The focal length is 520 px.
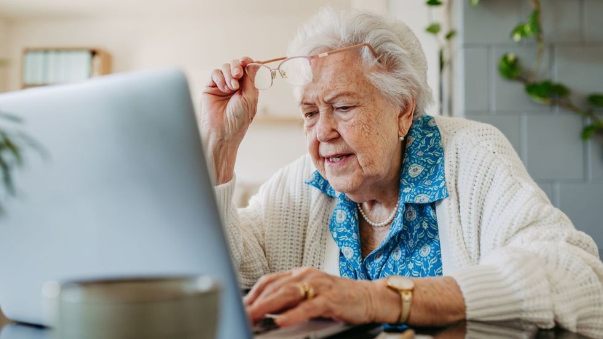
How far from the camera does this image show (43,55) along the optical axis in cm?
536

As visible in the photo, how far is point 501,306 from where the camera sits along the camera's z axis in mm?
750

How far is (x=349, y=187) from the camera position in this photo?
1279 mm

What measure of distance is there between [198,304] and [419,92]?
45.5 inches

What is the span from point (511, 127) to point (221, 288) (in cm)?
229

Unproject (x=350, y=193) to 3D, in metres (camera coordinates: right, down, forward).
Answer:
(0.12, 0.06, 1.32)

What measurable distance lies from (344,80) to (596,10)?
173 cm

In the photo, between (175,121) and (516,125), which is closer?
(175,121)

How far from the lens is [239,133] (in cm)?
135

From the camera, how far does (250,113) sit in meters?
1.37

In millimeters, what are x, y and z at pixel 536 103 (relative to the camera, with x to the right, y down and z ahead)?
(1083, -303, 2391)

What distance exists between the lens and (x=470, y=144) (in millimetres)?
1223

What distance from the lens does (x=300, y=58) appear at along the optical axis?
52.2 inches

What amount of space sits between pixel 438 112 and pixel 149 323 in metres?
2.55

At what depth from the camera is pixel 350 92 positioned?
1266 millimetres

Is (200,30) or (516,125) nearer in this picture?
(516,125)

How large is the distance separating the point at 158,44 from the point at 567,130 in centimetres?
444

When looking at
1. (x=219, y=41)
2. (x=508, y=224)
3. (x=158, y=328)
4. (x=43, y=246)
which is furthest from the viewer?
(x=219, y=41)

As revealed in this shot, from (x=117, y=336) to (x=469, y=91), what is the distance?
7.63 feet

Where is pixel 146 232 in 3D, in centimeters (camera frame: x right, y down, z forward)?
(-14, 6, 47)

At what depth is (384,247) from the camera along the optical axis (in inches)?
50.8

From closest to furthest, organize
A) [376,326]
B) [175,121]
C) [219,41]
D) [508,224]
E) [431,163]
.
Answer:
1. [175,121]
2. [376,326]
3. [508,224]
4. [431,163]
5. [219,41]

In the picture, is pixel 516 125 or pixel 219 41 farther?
pixel 219 41
